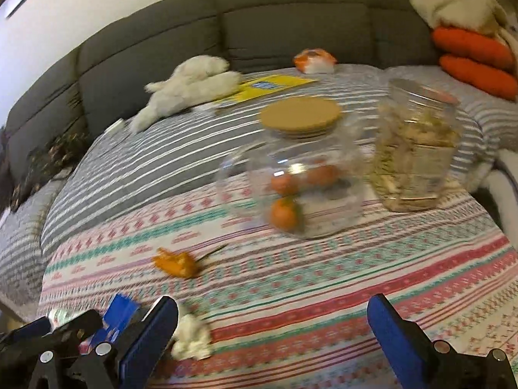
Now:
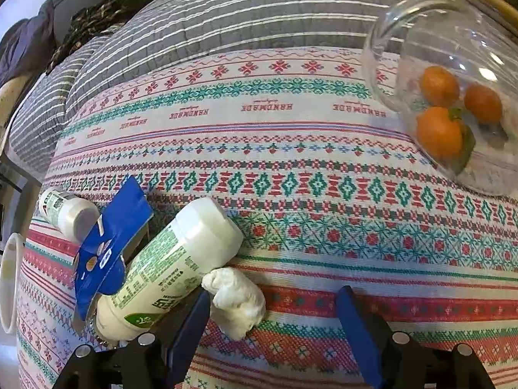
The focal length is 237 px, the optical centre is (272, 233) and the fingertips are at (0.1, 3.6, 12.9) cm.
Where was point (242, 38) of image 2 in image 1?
[163, 188]
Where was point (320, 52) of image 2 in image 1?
[210, 189]
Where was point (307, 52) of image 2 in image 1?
[202, 191]
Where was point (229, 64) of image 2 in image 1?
[159, 212]
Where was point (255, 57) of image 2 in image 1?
[173, 203]
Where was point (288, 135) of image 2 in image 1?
[200, 251]
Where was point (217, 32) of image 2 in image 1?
[146, 187]
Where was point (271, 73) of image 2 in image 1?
[184, 213]
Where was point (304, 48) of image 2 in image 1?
[200, 188]
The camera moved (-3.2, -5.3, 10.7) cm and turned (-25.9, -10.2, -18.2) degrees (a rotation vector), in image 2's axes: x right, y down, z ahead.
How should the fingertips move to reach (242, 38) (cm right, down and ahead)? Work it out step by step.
Match in image 1: (163, 188)
Lens distortion: too large to triangulate
Depth by eye ≈ 18.3 cm
Right of the camera ≈ -3.2 cm
Down from the camera ≈ -20.3 cm
From the fingertips = (right, down, depth) - fingertips = (-3.2, -20.3, 18.3) - (0.1, 3.6, 12.9) = (-3.3, -23.9, 5.4) cm
Between the fingers? no
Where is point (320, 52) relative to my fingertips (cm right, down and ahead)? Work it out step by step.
Match in image 1: (210, 189)
Lens distortion: too large to triangulate
Depth by eye ≈ 16.9 cm
Right of the camera ≈ 4.4 cm
Down from the camera ≈ -16.8 cm
From the fingertips = (right, down, depth) - fingertips = (4.4, -16.8, 16.9) - (0.1, 3.6, 12.9) = (4.3, -20.4, 4.0) cm
Between the fingers? no
